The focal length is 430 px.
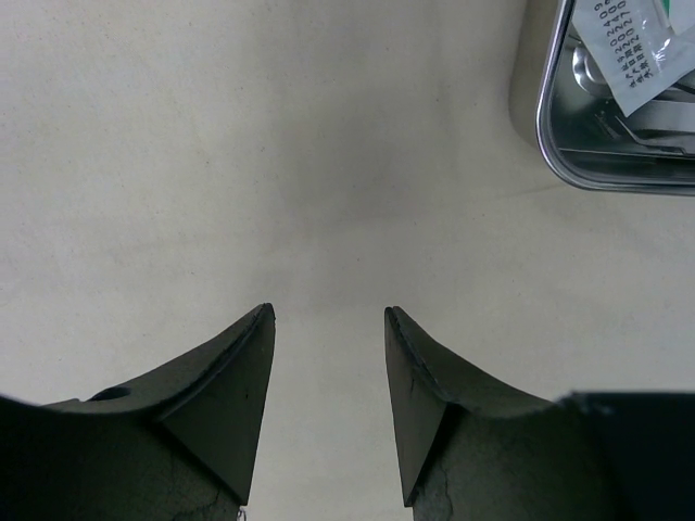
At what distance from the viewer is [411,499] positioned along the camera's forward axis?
3.64 inches

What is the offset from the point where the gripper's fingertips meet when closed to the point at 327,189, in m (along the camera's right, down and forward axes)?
(-0.003, -0.052, 0.047)

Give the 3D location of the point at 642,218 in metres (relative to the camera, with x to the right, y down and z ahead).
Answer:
(0.146, -0.023, 0.208)

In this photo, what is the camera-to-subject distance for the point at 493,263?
21.4 centimetres

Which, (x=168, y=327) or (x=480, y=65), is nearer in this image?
(x=480, y=65)

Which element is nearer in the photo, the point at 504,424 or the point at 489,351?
the point at 504,424

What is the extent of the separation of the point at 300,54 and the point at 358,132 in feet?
0.13

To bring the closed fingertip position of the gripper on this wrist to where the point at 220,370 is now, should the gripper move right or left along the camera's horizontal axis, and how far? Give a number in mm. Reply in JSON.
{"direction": "left", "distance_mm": 21}

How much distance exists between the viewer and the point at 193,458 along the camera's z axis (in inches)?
2.87

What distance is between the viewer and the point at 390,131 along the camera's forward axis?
0.19 m

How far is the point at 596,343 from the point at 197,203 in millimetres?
224

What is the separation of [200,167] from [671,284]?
0.806 ft

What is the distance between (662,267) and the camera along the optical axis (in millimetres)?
219

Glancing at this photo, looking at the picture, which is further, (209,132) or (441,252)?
(441,252)

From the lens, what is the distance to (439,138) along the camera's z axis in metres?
0.19

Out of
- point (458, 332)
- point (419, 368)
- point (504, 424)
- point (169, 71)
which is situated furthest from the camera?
point (458, 332)

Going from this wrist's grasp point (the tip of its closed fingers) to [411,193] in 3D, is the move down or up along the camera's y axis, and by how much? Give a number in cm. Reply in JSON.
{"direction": "up", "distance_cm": 5.0}

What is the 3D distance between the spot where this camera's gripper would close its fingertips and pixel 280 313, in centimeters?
7.7

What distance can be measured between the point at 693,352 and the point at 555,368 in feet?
0.26

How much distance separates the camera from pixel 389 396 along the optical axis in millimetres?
245

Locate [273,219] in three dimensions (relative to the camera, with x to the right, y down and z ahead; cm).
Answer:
(-3.4, -2.1, 20.1)

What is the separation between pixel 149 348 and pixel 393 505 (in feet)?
0.61

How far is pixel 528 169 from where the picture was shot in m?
0.20

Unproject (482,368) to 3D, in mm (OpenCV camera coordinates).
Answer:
(77, 58, 239)

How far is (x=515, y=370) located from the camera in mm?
241

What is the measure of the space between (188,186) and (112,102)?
4.5cm

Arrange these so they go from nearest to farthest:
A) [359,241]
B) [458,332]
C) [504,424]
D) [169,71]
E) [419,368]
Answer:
[504,424]
[419,368]
[169,71]
[359,241]
[458,332]
